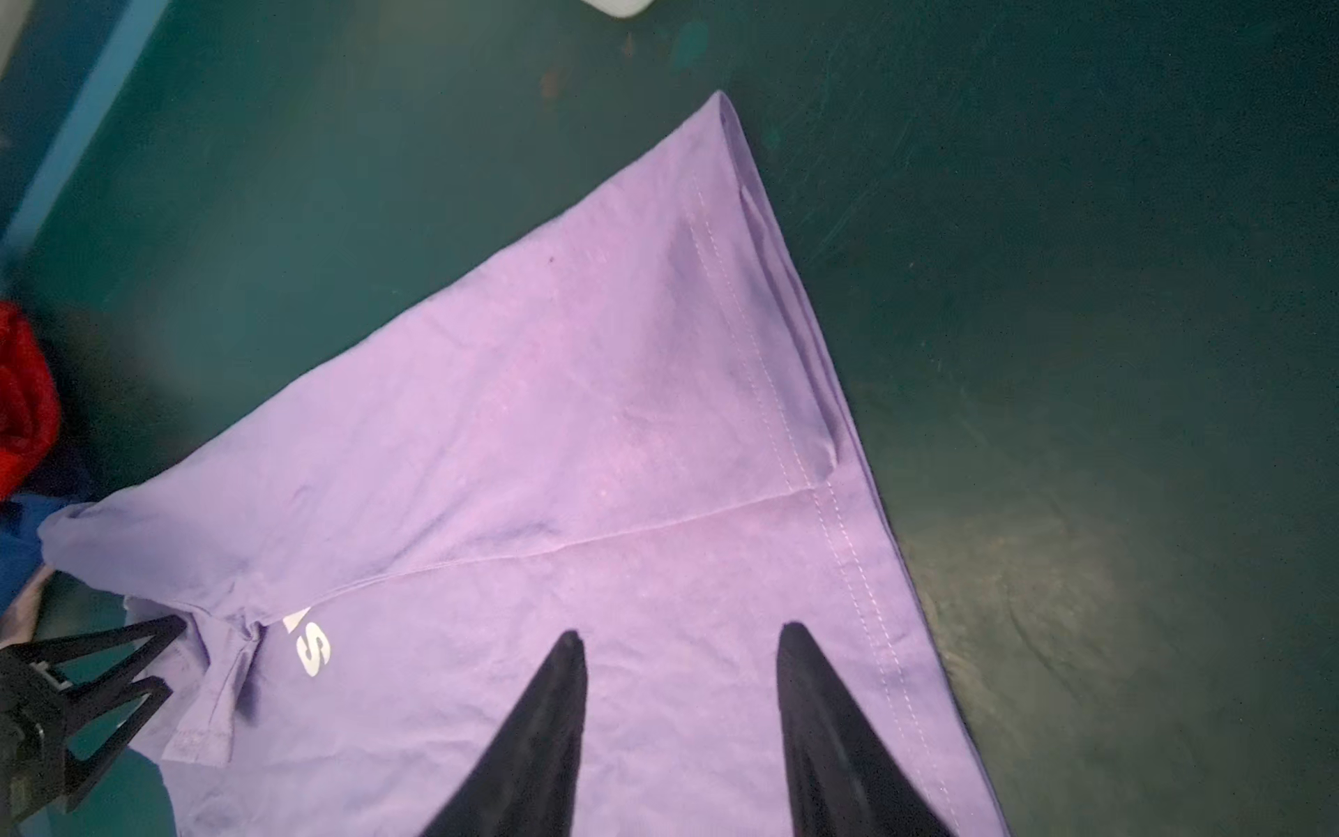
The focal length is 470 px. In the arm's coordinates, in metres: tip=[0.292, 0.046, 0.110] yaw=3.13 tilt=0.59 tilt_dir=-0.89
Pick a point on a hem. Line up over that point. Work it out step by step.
Hem: at (834, 506)
Where the gripper would land: (764, 520)
Error right in the picture ≈ 0.026 m
Error up in the picture ≈ 0.007 m
Picture right, in the arm's axes = (cos(yaw), sin(yaw)) = (cos(3.13), sin(3.13)) = (-1.000, 0.012)
Picture up, in the arm's axes = (-sin(yaw), cos(yaw)) = (-0.012, -1.000)
Move = error right × picture right + error up × picture up = 0.026 × (-1.000, 0.012) + 0.007 × (-0.012, -1.000) = (-0.026, -0.007) m
Target = tip + move = (0.292, 0.046) + (-0.026, -0.007) = (0.266, 0.039) m
Length of the move = √((-0.026)² + (-0.007)²) = 0.027 m
Lined up to begin with (within 0.02 m)? 0.027 ≥ 0.02, so no
